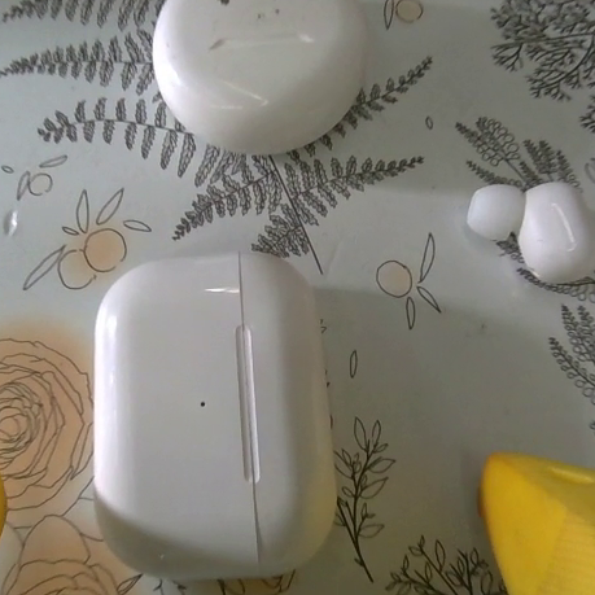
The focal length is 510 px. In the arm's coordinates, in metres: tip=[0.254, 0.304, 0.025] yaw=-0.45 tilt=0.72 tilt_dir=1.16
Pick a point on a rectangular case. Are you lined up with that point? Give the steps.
Rectangular case: at (213, 425)
Going straight down, the gripper lands at: (242, 481)
Gap right in the image ~ -0.004 m
Gap up in the image ~ 0.010 m
Image right, in the arm's axes = (cos(yaw), sin(yaw)) = (cos(-0.45), sin(-0.45)) = (0.900, -0.435)
Image up, in the arm's axes = (-sin(yaw), cos(yaw)) = (0.435, 0.900)
Move = gap right * image right + gap up * image up = -0.004 * (0.900, -0.435) + 0.010 * (0.435, 0.900) = (0.001, 0.011) m
New position = tip + move = (0.254, 0.304) + (0.001, 0.011) = (0.255, 0.315) m
Distance to move = sqrt(0.001**2 + 0.011**2) = 0.011 m
Lined up (within 0.02 m)? 0.011 < 0.02, so yes
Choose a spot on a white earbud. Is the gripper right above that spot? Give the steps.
White earbud: at (537, 231)
Going straight down, the gripper lands at: (242, 481)
Gap right in the image ~ 0.061 m
Gap up in the image ~ 0.047 m
Image right, in the arm's axes = (cos(yaw), sin(yaw)) = (cos(-0.45), sin(-0.45)) = (0.900, -0.435)
Image up, in the arm's axes = (-sin(yaw), cos(yaw)) = (0.435, 0.900)
Move = gap right * image right + gap up * image up = 0.061 * (0.900, -0.435) + 0.047 * (0.435, 0.900) = (0.075, 0.016) m
New position = tip + move = (0.254, 0.304) + (0.075, 0.016) = (0.329, 0.320) m
Distance to move = sqrt(0.075**2 + 0.016**2) = 0.077 m
Lined up (within 0.02 m)? 0.077 >= 0.02, so no
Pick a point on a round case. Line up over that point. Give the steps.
Round case: at (258, 56)
Going straight down, the gripper lands at: (242, 481)
Gap right in the image ~ 0.005 m
Gap up in the image ~ 0.086 m
Image right, in the arm's axes = (cos(yaw), sin(yaw)) = (cos(-0.45), sin(-0.45)) = (0.900, -0.435)
Image up, in the arm's axes = (-sin(yaw), cos(yaw)) = (0.435, 0.900)
Move = gap right * image right + gap up * image up = 0.005 * (0.900, -0.435) + 0.086 * (0.435, 0.900) = (0.042, 0.075) m
New position = tip + move = (0.254, 0.304) + (0.042, 0.075) = (0.296, 0.379) m
Distance to move = sqrt(0.042**2 + 0.075**2) = 0.086 m
Lined up already (within 0.02 m)? 0.086 >= 0.02, so no
